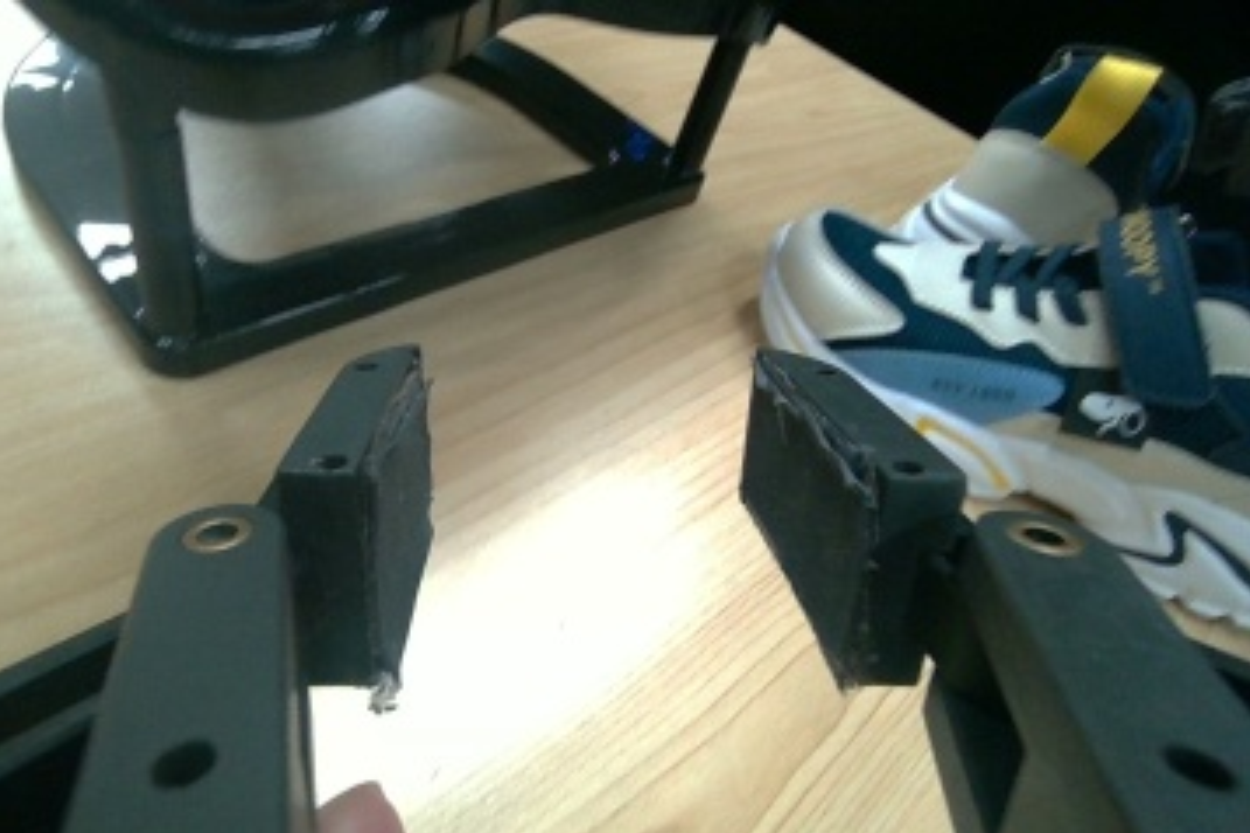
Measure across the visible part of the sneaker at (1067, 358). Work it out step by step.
Physical size: about 10.4 cm
Edge pixels: (995, 494), (1148, 210)
Size in the image = sqrt((1148 - 995)^2 + (494 - 210)^2) = 323 px
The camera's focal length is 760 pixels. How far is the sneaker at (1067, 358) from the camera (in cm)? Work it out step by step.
Distance = focal length * physical size / size in the image = 760 * 10.4 / 323 = 24.5 cm
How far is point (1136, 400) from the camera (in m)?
0.233
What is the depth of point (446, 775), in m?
0.172
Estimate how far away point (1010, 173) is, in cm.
32.7
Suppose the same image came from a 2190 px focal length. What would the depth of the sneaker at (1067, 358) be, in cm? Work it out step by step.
Distance = focal length * physical size / size in the image = 2190 * 10.4 / 323 = 70.5 cm
